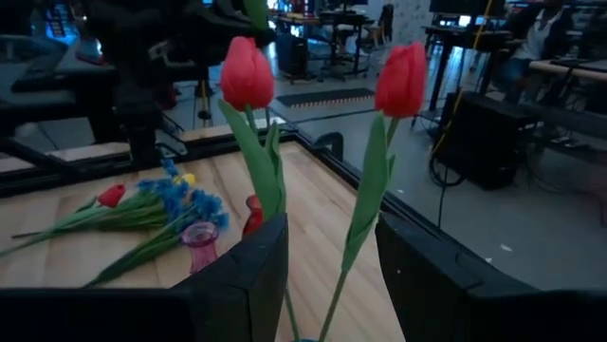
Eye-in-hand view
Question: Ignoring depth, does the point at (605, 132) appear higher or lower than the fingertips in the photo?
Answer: higher

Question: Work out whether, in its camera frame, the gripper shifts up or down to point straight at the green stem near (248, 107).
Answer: up

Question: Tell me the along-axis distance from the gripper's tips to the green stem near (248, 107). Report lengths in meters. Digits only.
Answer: 0.090

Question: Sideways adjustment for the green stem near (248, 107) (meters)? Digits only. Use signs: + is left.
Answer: +0.046

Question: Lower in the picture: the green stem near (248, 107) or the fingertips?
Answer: the fingertips

